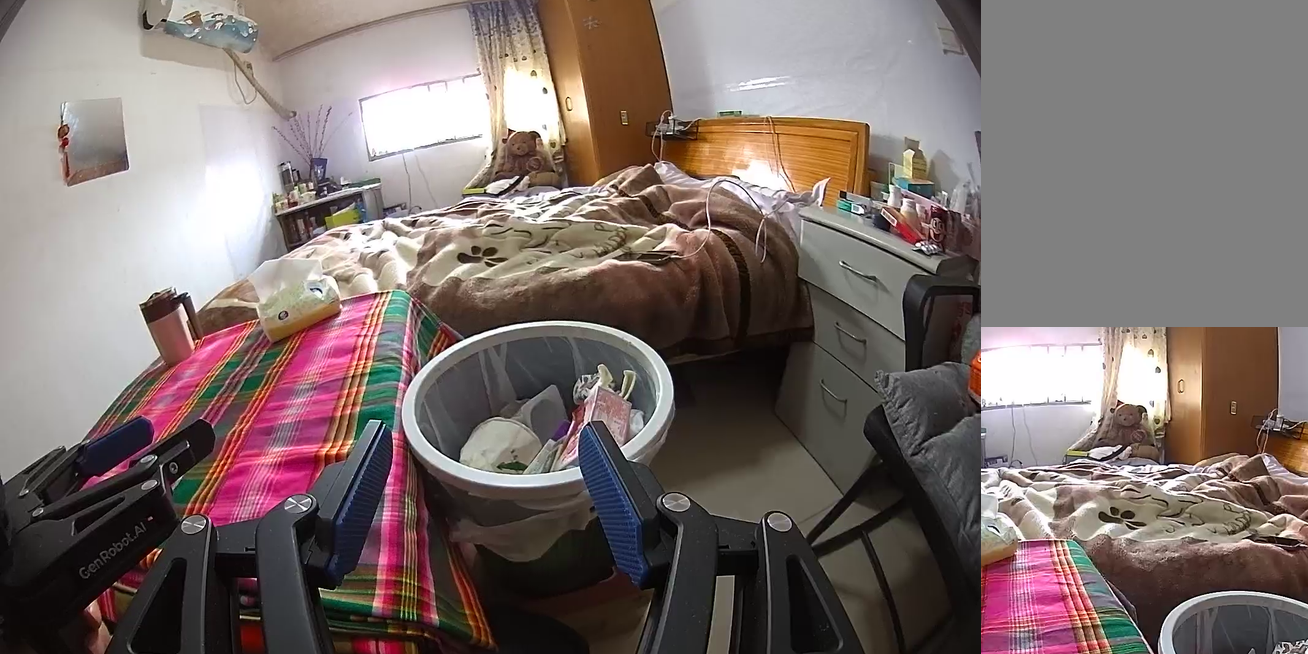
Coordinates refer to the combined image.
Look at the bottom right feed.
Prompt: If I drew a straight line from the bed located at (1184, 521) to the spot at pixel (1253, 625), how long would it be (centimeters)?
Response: 58.1 centimeters

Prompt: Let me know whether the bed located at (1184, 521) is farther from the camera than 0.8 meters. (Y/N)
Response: Y

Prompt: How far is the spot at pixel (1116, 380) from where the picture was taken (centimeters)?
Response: 274.8 centimeters

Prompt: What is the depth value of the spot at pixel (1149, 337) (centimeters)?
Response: 275.6 centimeters

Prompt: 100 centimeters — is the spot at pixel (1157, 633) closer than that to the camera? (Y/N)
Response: Y

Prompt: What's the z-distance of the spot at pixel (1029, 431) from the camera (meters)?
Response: 2.785 meters

